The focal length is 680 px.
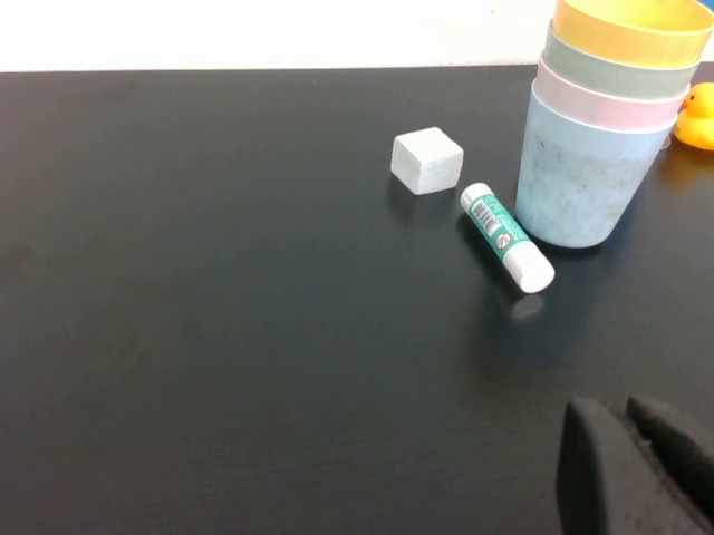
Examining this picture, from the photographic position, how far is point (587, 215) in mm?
412

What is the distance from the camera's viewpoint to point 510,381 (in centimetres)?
34.0

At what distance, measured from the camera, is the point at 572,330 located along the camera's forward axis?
0.38m

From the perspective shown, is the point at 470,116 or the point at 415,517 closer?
the point at 415,517

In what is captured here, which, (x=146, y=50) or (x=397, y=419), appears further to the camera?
(x=146, y=50)

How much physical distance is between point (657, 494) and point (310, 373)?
0.26m

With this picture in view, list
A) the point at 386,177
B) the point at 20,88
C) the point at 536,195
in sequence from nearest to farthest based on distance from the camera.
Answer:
the point at 536,195 < the point at 386,177 < the point at 20,88

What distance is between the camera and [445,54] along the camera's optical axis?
659 millimetres

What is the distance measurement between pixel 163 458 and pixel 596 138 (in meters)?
0.27

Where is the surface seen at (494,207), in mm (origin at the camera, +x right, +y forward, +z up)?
(85, 426, 42)

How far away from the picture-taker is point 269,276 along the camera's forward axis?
0.39 metres

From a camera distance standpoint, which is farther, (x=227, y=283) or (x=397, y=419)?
(x=227, y=283)

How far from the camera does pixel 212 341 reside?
0.34 metres

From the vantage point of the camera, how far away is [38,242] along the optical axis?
1.296 ft

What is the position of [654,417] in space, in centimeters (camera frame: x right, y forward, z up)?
(4.5, 10.5, -2.2)

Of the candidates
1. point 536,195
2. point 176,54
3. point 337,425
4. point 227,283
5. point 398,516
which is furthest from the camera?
point 176,54

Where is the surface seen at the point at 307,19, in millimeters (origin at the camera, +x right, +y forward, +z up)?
(-46, 605, 227)

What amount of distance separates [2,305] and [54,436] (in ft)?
0.31

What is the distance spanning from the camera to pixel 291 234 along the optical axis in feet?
1.39

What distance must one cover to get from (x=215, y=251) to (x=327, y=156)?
0.14 meters

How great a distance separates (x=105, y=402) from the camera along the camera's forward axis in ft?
1.01

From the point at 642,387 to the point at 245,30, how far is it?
44.3cm

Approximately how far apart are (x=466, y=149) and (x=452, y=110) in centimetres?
6.8
